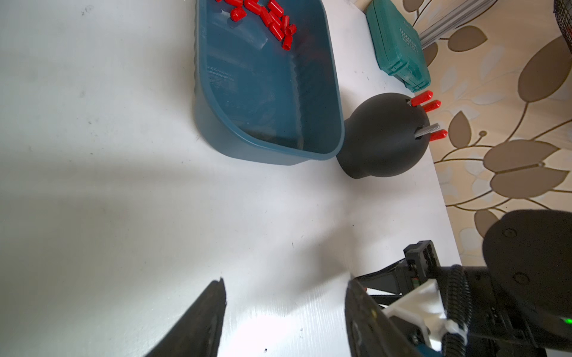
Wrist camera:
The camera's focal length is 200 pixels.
<question>what depth is pixel (153,180) at
No need to be exact.</question>
<answer>Somewhere near 16 cm.</answer>
<question>For this image, determine the depth of pixel (167,314). No need to be exact.</question>
<answer>Close to 15 cm.</answer>
<question>What depth does the camera see pixel (183,198) at? No need to be exact.</question>
<answer>Looks like 17 cm.</answer>
<question>Work out whether pixel (123,89) or pixel (270,165) is the more distant one.</question>
<answer>Pixel (270,165) is more distant.</answer>
